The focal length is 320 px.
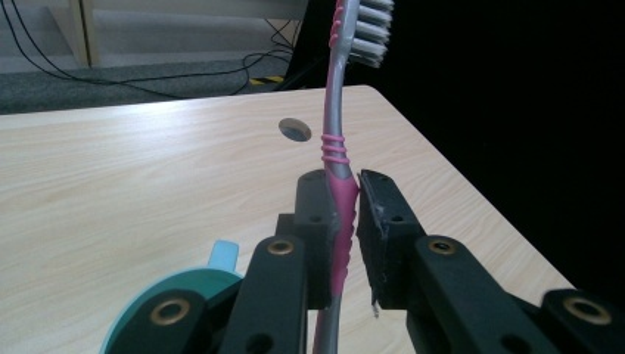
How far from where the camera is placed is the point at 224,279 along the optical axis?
7.50 inches

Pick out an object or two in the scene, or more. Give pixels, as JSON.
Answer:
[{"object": "toothbrush", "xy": [336, 199]}]

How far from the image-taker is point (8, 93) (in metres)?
1.052

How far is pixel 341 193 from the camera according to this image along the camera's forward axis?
3.82 inches

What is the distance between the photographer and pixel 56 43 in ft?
4.222

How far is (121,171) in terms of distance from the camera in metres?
0.316

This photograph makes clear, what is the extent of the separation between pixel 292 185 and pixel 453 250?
326mm

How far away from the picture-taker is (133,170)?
1.058 feet

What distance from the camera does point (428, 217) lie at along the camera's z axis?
0.444 meters

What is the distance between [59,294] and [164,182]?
0.128 m

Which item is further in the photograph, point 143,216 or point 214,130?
point 214,130

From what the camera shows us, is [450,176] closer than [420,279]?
No

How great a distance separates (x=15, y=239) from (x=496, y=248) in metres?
0.537

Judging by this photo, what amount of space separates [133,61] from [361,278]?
149.0 cm

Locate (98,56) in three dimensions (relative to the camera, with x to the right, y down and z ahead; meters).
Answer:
(-0.867, -0.486, 1.280)

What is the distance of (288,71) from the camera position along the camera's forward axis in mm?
1541

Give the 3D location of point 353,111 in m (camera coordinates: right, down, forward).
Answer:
(0.069, -0.114, 0.553)

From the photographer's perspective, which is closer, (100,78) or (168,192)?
(168,192)
